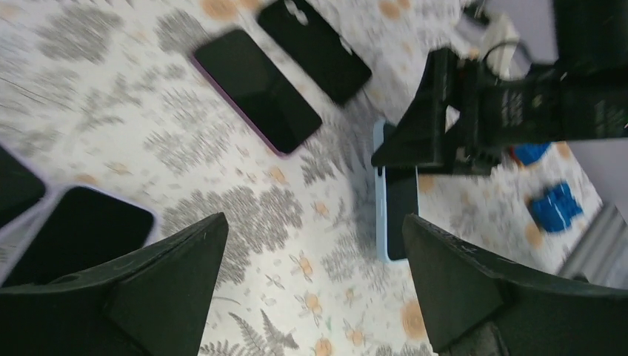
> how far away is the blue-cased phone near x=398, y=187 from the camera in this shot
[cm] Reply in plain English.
The camera is 33.4 centimeters from the blue-cased phone near x=398, y=187.
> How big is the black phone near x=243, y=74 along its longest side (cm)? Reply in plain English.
My estimate is 14.1 centimeters.
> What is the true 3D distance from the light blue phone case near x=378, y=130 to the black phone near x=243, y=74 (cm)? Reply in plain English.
Looks like 15.4 centimeters.
